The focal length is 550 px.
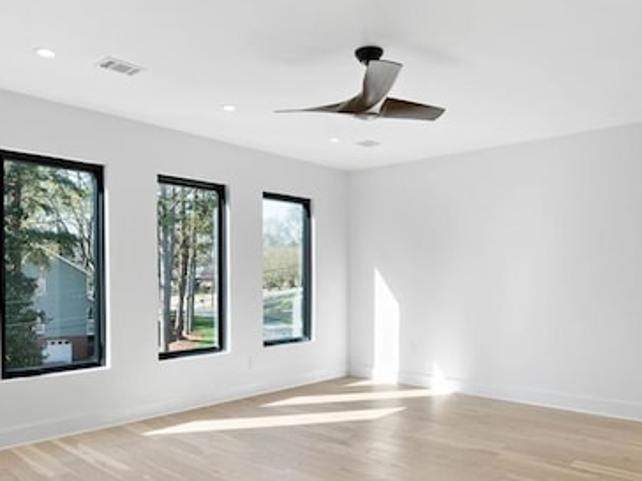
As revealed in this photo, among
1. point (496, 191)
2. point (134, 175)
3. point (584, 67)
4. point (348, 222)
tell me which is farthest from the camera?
point (348, 222)

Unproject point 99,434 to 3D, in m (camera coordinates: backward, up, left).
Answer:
(-4.23, -1.56, 1.78)

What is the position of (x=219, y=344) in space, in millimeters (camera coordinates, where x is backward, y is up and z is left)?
(-5532, -1072, 1044)

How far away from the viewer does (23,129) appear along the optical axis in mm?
4115

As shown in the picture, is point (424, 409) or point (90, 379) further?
point (424, 409)

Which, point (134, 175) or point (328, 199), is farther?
point (328, 199)

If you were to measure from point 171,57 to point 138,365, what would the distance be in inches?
105

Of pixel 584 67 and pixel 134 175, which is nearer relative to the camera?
pixel 584 67

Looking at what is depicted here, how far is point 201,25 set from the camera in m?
3.04

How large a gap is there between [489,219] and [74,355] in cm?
426

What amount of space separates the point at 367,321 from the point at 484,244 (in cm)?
176

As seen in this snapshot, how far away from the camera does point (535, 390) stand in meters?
5.52

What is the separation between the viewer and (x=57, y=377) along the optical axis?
13.7 feet

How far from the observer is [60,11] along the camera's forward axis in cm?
286

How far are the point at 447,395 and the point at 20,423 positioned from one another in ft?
13.4

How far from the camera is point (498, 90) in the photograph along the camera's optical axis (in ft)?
13.6

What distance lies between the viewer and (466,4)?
2.86 meters

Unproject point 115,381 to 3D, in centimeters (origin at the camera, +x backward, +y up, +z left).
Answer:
(-455, -121, 176)

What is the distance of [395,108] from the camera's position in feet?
11.7

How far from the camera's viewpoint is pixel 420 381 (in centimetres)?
631

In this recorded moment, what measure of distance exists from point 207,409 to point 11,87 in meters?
3.16

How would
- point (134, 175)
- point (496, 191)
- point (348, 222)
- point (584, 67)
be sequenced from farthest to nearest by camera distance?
1. point (348, 222)
2. point (496, 191)
3. point (134, 175)
4. point (584, 67)

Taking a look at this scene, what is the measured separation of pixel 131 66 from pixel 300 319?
3.84m
